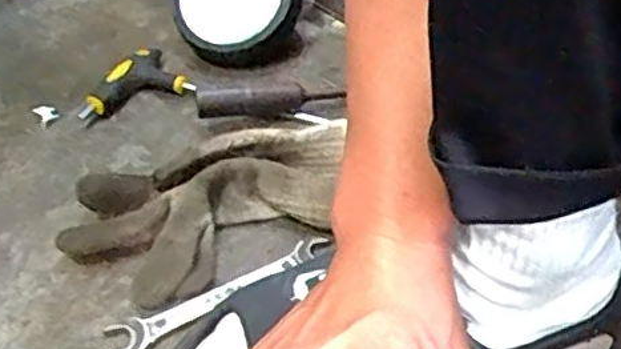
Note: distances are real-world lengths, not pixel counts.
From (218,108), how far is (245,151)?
6.5cm

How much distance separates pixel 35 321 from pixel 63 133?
0.566 ft

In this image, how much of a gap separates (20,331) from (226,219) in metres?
0.143

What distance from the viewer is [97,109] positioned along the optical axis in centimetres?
63.1

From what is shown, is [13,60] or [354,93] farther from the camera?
[13,60]

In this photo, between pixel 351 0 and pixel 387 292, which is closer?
pixel 387 292

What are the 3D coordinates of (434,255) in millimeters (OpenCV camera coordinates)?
(52, 34, 338)

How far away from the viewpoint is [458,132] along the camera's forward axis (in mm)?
276

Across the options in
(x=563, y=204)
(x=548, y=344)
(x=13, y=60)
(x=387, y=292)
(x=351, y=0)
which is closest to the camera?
(x=563, y=204)

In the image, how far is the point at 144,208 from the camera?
53.3 cm

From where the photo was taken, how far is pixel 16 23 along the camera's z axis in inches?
29.48

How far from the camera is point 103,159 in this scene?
605 millimetres

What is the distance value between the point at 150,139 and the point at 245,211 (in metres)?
0.117

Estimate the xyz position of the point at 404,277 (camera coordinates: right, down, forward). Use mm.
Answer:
(39, 42, 329)

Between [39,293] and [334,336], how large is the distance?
27.7cm

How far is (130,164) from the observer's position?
1.972 feet

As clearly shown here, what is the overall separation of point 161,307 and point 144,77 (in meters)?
0.228

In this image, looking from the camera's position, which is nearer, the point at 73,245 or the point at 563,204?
the point at 563,204

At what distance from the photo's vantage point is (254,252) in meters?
0.532

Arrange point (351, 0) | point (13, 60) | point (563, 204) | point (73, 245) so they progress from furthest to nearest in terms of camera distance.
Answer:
point (13, 60) → point (73, 245) → point (351, 0) → point (563, 204)

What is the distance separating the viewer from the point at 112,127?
2.082 feet

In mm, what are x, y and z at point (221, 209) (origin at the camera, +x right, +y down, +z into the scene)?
(-59, 23, 548)

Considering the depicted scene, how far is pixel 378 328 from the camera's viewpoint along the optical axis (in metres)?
0.310
